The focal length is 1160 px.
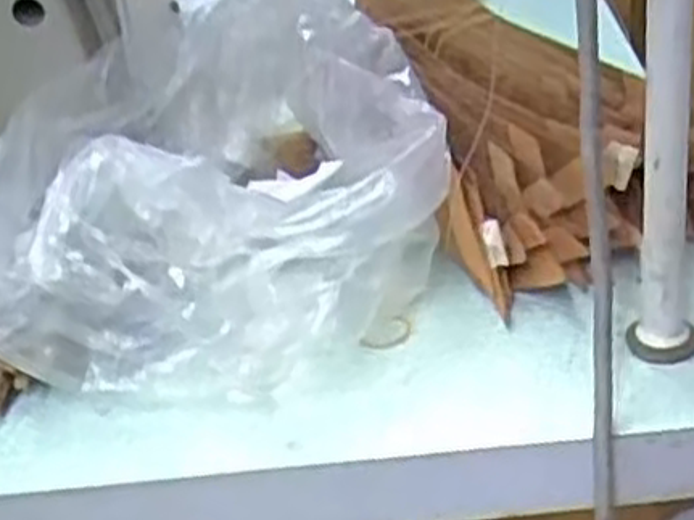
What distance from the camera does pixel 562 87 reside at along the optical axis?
21.33 inches

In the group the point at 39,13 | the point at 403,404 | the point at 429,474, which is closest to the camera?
the point at 429,474

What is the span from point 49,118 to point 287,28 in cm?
13.0

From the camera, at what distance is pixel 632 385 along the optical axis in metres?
0.446

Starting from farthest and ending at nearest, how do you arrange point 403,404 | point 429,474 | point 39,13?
point 39,13 → point 403,404 → point 429,474

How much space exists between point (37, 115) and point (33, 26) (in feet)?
0.170

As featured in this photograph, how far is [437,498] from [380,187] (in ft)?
0.390

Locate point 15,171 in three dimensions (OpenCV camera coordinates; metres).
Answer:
(-0.134, -0.036, 0.481)

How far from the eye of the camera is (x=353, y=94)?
0.524 m

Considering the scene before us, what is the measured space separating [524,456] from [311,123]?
8.03 inches

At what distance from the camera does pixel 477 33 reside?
611 millimetres

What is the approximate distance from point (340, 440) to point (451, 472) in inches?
2.25

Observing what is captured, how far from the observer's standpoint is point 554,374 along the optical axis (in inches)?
18.24

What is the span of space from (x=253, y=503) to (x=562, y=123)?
0.700 ft

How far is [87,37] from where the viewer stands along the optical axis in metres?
0.544

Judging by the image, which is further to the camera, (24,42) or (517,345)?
(24,42)

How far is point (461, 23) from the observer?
0.628 m

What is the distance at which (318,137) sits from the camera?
21.60 inches

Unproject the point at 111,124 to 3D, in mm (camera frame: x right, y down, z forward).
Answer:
(-106, -61, 534)

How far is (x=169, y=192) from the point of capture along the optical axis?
0.393 m

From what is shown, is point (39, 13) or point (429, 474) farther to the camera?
point (39, 13)

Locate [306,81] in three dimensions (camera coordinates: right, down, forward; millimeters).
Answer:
(-18, -83, 544)

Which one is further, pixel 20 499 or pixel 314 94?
pixel 314 94
